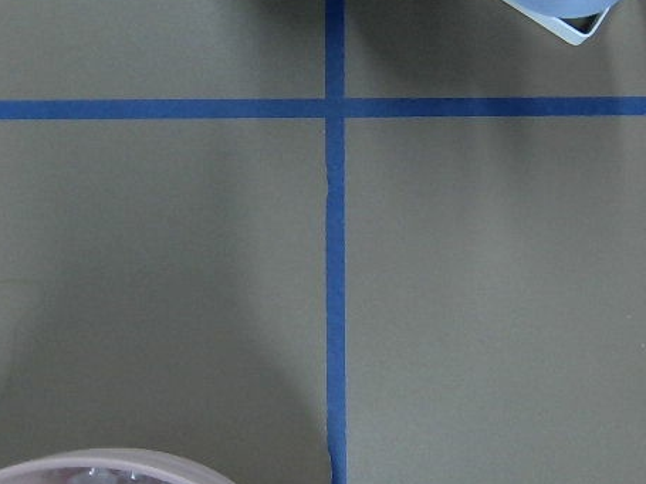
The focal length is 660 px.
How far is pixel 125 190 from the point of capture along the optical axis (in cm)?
35.3

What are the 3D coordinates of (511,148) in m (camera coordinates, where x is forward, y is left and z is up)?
(0.348, -0.101, 0.050)

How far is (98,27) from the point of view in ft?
1.158

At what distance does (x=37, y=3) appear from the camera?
1.161 feet

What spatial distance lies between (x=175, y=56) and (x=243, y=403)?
0.618 feet

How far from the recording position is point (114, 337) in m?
0.354

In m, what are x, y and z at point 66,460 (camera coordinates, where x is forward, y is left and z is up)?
(0.256, 0.099, -0.084)

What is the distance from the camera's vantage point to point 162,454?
0.957ft

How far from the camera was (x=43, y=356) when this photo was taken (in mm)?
355

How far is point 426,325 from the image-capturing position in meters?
0.350

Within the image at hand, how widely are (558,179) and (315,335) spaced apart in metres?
0.155

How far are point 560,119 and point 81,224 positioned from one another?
0.856 ft

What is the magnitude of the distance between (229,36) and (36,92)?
10.6 centimetres

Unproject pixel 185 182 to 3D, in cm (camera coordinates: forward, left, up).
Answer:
(35.3, 7.3, 3.2)

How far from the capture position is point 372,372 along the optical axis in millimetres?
351

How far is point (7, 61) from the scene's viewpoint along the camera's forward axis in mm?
354

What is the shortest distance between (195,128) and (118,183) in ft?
0.164

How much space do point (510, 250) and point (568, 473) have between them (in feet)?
0.410
